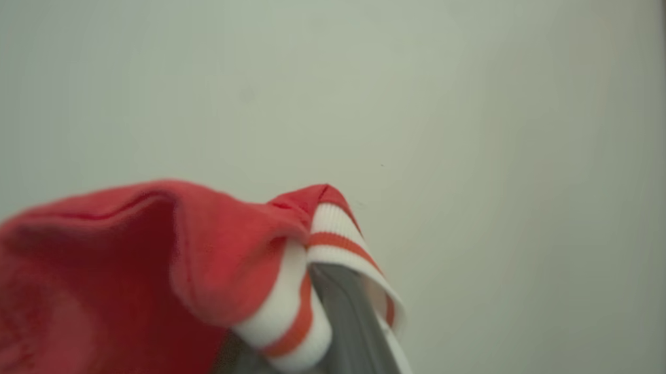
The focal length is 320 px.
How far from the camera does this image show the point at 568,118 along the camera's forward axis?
2.937 ft

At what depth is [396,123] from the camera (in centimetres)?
75.4

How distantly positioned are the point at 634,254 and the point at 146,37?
139.2cm

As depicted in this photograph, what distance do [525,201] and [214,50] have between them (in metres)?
0.84

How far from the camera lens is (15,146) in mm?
550

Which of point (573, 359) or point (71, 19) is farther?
point (573, 359)

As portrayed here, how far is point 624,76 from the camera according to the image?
31.26 inches

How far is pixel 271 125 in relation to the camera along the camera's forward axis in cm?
67.6

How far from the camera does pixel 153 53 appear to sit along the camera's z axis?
0.63m

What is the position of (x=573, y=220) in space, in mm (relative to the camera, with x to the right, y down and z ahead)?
(654, 90, 886)

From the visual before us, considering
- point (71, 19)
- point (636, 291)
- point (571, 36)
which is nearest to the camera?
point (71, 19)

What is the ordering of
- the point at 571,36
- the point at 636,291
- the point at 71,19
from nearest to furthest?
1. the point at 71,19
2. the point at 571,36
3. the point at 636,291

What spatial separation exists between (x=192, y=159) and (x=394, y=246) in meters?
0.48

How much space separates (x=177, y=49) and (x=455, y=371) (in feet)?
3.09

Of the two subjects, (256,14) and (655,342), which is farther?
(655,342)

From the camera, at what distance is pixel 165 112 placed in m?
0.62

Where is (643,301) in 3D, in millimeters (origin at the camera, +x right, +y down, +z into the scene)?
(893, 330, 920)

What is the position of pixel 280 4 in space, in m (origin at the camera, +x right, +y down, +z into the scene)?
(-0.117, -0.410, 0.700)

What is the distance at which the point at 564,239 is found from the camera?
0.87m

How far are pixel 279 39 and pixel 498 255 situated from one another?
2.424 ft

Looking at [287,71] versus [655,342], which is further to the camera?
[655,342]

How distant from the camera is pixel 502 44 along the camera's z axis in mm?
847

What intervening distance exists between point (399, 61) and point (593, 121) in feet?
1.90
